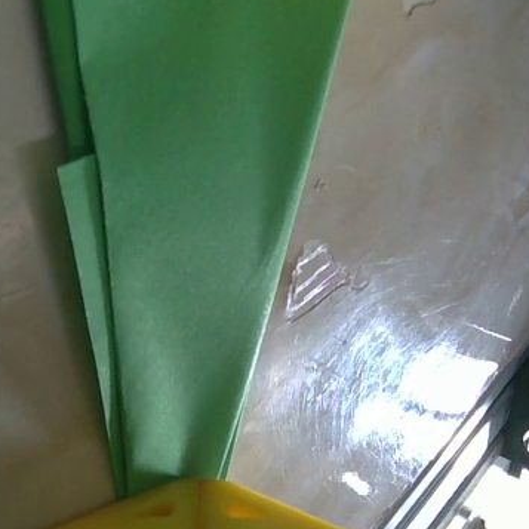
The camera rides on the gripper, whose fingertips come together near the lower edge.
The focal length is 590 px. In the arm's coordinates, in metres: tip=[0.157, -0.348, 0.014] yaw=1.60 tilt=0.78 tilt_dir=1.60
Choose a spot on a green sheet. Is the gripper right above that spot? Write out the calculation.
Green sheet: at (194, 43)
Spot straight below the gripper: (188, 502)
Offset right in the image: about -0.002 m
Offset up in the image: about 0.069 m
Image right, in the arm's axes = (cos(yaw), sin(yaw)) = (cos(1.60), sin(1.60)) = (-0.029, 1.000)
Image up, in the arm's axes = (-sin(yaw), cos(yaw)) = (-1.000, -0.029)
Move = offset right * image right + offset up * image up = -0.002 * (-0.029, 1.000) + 0.069 * (-1.000, -0.029) = (-0.069, -0.004) m
Target = tip + move = (0.157, -0.348) + (-0.069, -0.004) = (0.088, -0.352) m
Distance to move = sqrt((-0.069)^2 + (-0.004)^2) = 0.069 m
Lined up (within 0.02 m)? 0.069 >= 0.02, so no
